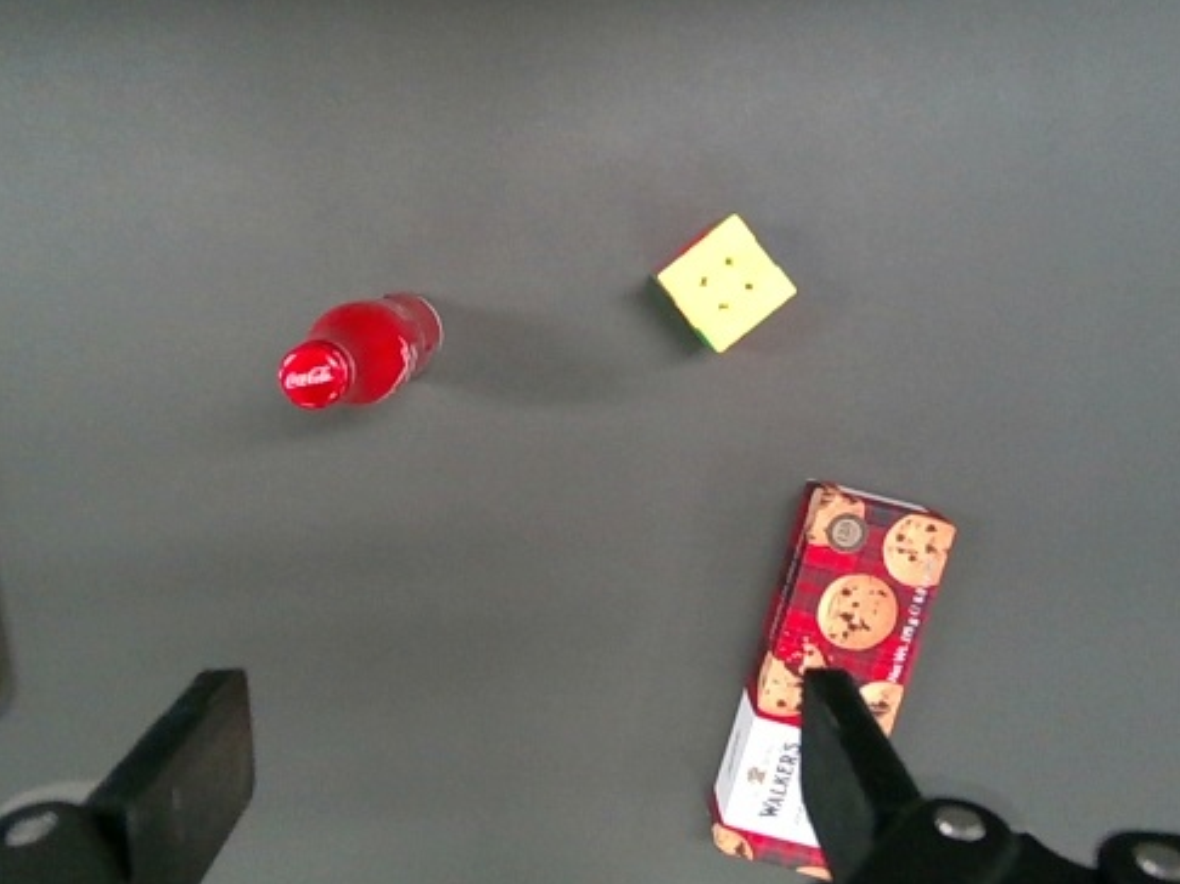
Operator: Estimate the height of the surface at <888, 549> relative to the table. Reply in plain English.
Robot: Measured up from the table, the surface at <888, 549> is at 4.1cm.
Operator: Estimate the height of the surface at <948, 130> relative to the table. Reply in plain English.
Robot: Measured up from the table, the surface at <948, 130> is at 0.0cm.
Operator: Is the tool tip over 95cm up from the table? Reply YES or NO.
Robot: NO
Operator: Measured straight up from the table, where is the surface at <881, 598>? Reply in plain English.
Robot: The surface at <881, 598> is 4.2cm above the table.
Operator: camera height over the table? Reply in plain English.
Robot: The lens's height over the table is 57.7cm.
